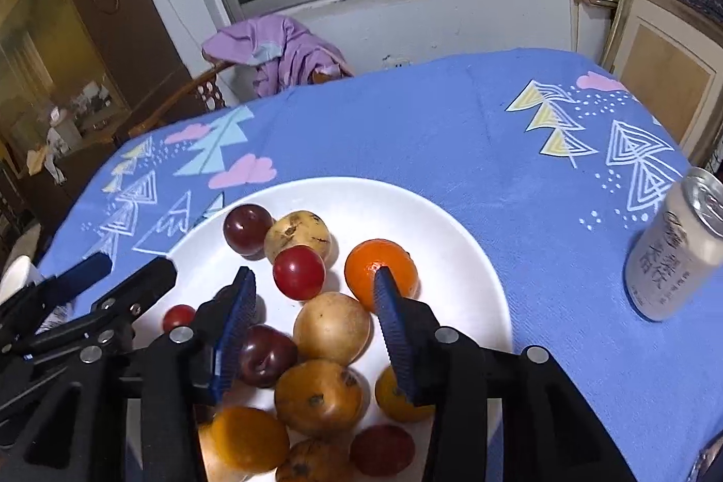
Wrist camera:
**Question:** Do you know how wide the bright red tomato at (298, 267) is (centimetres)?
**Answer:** About 3.0 cm across.

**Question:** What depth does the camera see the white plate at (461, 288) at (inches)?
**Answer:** The depth is 6.6 in.

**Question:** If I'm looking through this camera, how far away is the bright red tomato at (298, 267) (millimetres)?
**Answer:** About 178 mm from the camera.

